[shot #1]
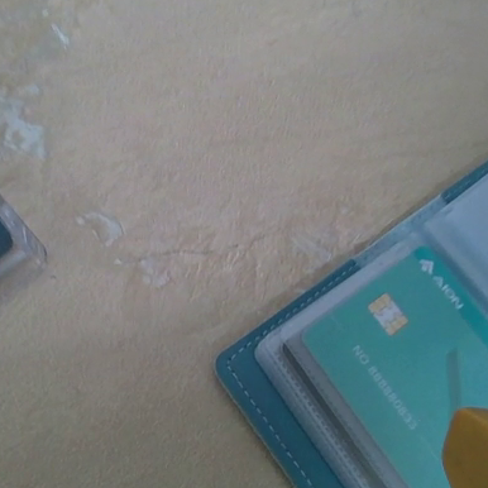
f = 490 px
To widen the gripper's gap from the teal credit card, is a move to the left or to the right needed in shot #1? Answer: left
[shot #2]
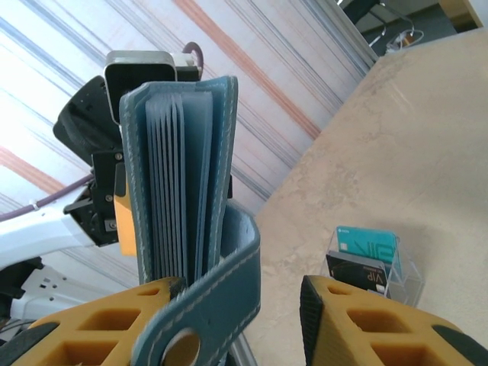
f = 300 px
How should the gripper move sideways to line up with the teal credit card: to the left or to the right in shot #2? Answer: right
